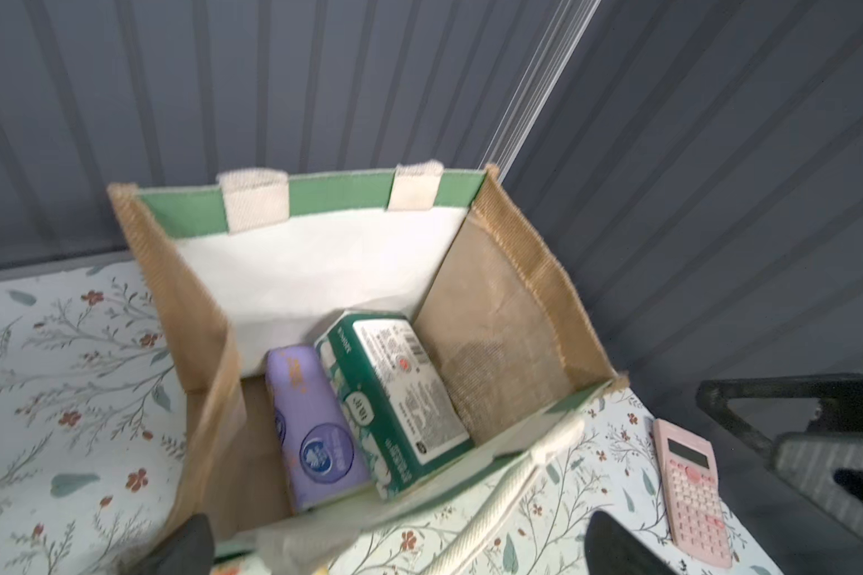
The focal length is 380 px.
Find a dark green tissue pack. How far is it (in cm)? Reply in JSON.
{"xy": [401, 390], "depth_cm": 30.7}
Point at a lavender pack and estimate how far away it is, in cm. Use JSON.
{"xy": [320, 430], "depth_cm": 31.0}
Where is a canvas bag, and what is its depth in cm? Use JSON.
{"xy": [500, 310], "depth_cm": 29.2}
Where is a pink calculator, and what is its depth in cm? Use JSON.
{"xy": [693, 488], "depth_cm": 47.0}
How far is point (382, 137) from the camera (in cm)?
52.9
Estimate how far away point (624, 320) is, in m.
0.585
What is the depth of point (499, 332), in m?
0.296
